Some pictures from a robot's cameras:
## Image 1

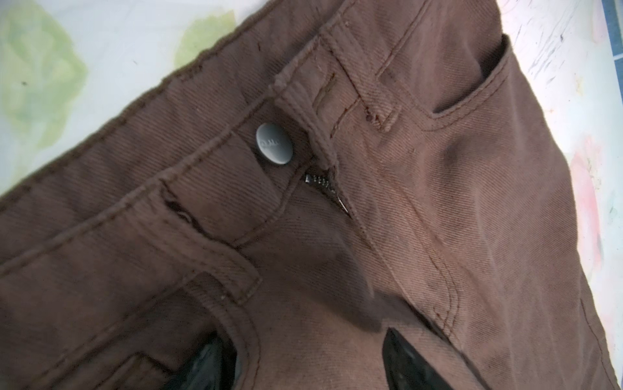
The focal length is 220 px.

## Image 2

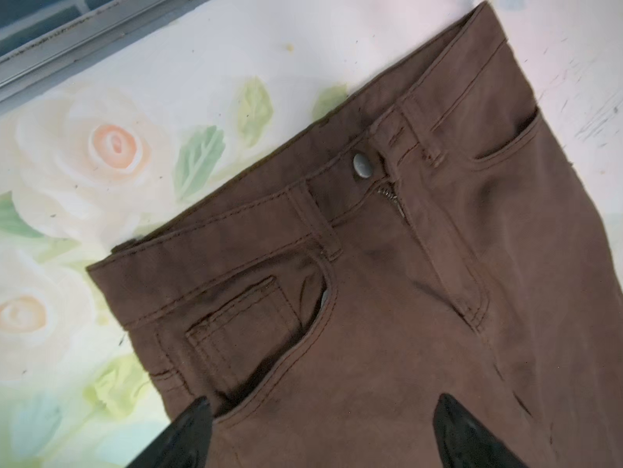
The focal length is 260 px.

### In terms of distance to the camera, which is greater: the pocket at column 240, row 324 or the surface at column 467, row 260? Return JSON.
{"estimate": "surface at column 467, row 260"}

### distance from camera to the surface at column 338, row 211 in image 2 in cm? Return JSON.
{"estimate_cm": 18}

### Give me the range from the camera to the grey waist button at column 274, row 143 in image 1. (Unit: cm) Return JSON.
{"estimate_cm": 9}

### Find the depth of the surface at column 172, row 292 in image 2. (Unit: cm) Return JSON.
{"estimate_cm": 15}

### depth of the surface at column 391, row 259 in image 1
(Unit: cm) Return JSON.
{"estimate_cm": 11}

